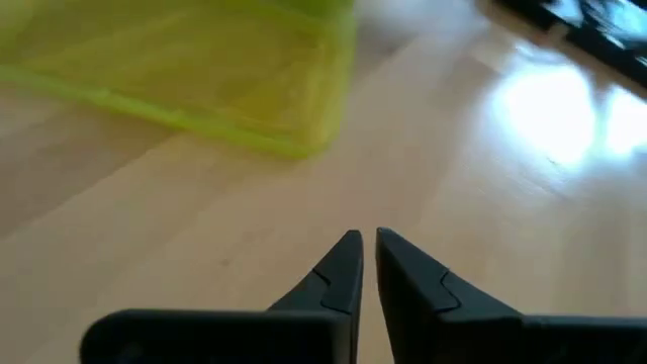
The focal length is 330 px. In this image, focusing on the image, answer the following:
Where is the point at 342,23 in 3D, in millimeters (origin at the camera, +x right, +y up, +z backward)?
(15, 154, -310)

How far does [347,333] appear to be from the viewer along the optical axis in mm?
41

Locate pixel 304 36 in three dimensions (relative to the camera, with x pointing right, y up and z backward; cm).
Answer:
(-1.9, 12.8, -28.2)

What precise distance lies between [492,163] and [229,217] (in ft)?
0.679

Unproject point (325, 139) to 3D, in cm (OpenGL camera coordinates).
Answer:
(-0.1, 3.2, -22.4)

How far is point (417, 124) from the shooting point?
0.261m

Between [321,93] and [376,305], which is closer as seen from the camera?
[376,305]

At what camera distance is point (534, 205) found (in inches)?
9.74

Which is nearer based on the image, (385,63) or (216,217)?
(216,217)

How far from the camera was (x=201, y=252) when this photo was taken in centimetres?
15.9

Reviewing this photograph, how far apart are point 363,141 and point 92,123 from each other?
165mm

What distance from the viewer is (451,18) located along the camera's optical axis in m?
0.389

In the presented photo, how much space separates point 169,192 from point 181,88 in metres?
0.079

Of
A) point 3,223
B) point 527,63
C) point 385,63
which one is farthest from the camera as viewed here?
point 527,63

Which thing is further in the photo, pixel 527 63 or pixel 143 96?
pixel 527 63

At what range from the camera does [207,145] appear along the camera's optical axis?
0.637 feet

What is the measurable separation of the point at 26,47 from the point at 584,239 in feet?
1.293

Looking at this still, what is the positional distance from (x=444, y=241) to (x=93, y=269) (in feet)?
0.615

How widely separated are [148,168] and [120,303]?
71 mm

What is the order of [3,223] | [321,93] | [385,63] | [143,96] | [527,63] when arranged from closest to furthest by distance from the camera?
[3,223] → [143,96] → [321,93] → [385,63] → [527,63]

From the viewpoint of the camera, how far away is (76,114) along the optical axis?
179mm

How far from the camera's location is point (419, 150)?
245 mm

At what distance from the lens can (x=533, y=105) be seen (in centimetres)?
33.0
